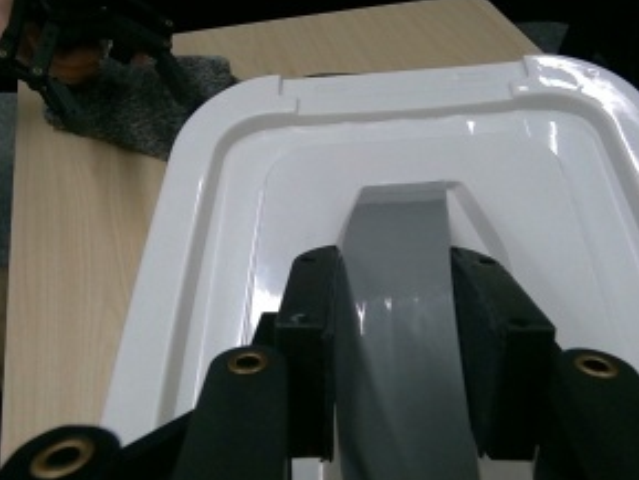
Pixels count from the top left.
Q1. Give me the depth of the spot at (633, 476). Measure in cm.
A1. 4.6

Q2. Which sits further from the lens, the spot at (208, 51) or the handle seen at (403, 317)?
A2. spot at (208, 51)

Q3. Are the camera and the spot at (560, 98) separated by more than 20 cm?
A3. No.

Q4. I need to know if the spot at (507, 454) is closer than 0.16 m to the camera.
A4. Yes.

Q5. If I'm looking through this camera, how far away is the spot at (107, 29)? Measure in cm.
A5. 40.0

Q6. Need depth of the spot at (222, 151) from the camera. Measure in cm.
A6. 17.5

